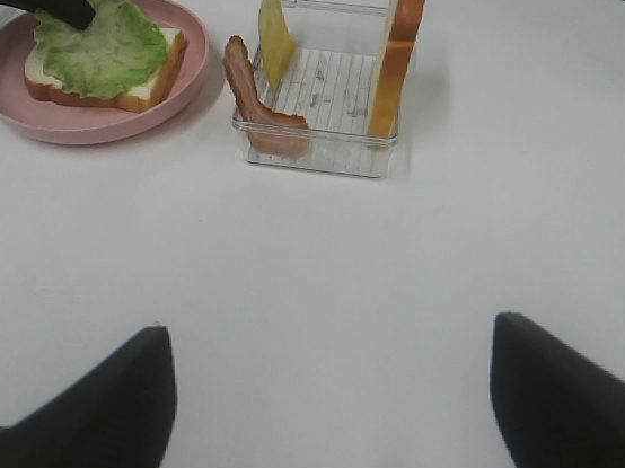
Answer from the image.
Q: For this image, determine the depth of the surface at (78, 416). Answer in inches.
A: Depth: 3.3in.
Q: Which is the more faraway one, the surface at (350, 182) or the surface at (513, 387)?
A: The surface at (350, 182) lies farther out.
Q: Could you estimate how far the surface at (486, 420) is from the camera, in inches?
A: I'd estimate 13.6in.
